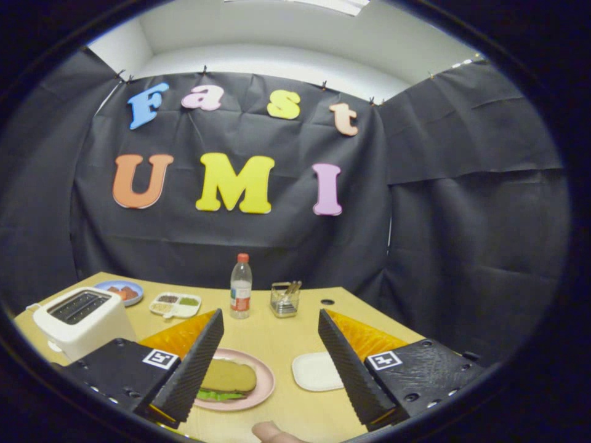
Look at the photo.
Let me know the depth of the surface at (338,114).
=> I'd say 104.8 cm.
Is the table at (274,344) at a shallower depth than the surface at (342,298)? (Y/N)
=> Y
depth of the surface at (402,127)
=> Maybe 96.5 cm.
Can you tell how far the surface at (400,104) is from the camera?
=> I'd estimate 94.6 cm.
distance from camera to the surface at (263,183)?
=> Close to 91.9 cm.
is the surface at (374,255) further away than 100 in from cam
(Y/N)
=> N
